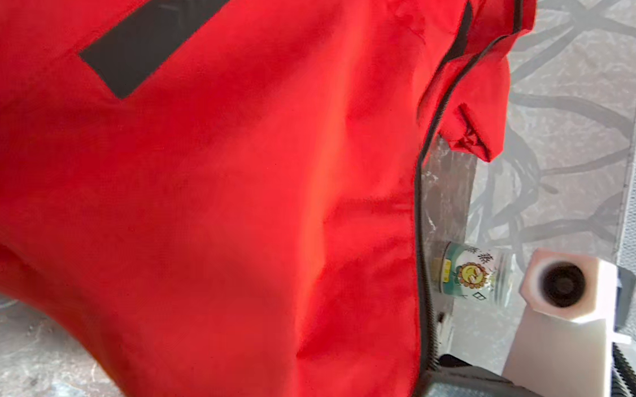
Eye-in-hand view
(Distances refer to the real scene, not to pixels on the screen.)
The distance from the point at (194,18) to the point at (386,380) is 0.147 m.
The distance between the lens and the point at (386,380) is 0.145 m.
From where the picture was taken, the point at (582,365) is about 0.195 m away.
Seen from the camera, of the point at (462,236) and the point at (53,57) the further one is the point at (462,236).
Comparing the point at (194,18) with the point at (514,213), the object at greater depth is the point at (514,213).
Measured in 3D, the distance from the point at (462,236) to the point at (582,365) is 0.508 m.
From the lens, the point at (73,125) is about 0.113 m away.
